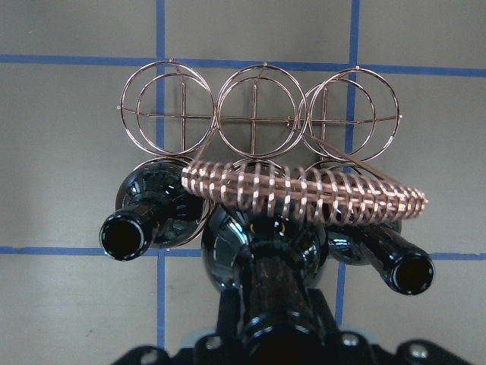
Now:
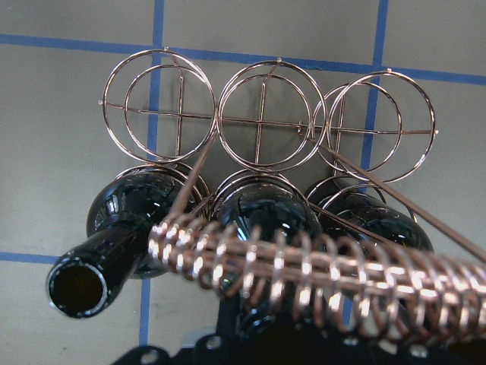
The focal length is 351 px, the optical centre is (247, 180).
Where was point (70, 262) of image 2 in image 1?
[116, 219]
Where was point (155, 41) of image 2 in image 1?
[158, 53]
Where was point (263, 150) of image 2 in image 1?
[257, 143]
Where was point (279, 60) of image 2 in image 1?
[265, 64]
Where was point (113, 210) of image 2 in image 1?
[136, 192]
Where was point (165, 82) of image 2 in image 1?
[169, 89]
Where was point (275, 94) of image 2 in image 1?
[265, 94]
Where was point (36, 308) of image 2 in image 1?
[65, 295]
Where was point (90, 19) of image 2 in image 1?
[101, 38]
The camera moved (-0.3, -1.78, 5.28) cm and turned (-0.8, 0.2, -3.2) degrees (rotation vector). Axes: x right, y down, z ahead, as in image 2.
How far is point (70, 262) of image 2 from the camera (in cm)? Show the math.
Match in image 1: (116, 219)
Lens distortion: small
Corrected for the turn = (116, 219) rotated by (0.8, -0.2, 3.2) degrees = (113, 207)
Parallax in y = 207 - 262 = -55 px
Pixels from centre = 207 - 180 = 27 px
Depth = (focal length × move down - pixels from centre × move ahead) / parallax = (351 × (-1.78) - 27 × 5.28) / (-55) = (-624.78 - 142.56) / (-55) = -767.34 / (-55) = 14.0 cm
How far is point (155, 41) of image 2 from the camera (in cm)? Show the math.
Match in image 1: (158, 53)
Lens distortion: small
Corrected for the turn = (158, 53) rotated by (0.8, -0.2, 3.2) degrees = (164, 42)
Parallax in x = 164 - 155 = 9 px, too small to triangulate
Depth ≈ 36.9 cm
